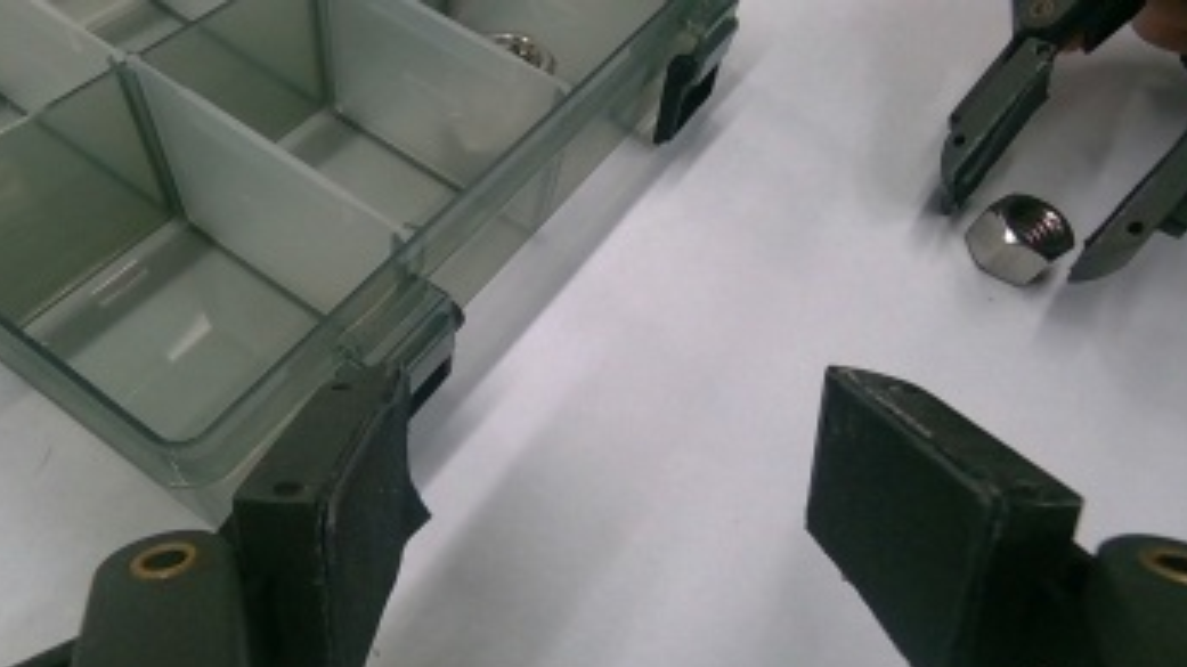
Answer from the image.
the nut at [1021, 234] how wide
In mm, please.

22mm wide.

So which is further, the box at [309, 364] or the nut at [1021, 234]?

I think the nut.

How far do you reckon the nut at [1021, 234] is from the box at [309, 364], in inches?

~7.1in

